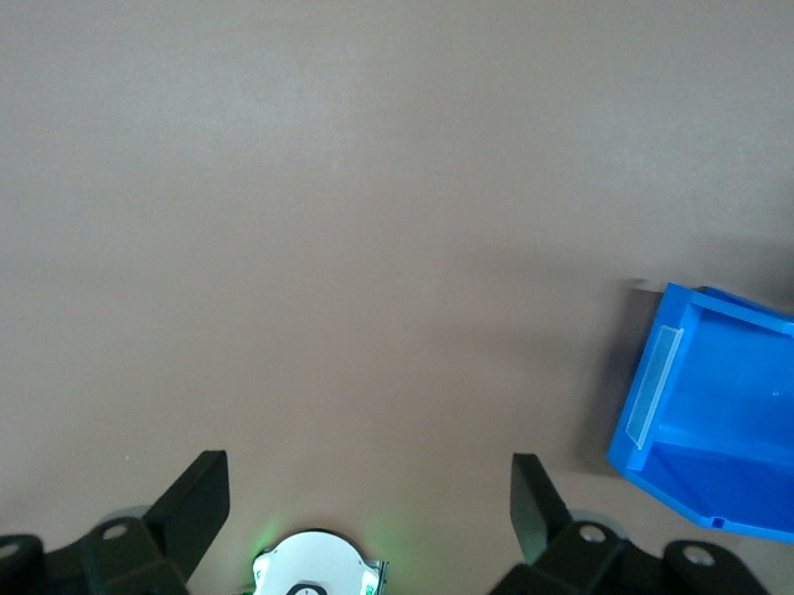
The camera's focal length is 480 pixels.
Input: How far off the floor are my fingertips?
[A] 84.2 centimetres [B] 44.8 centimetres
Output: [B]
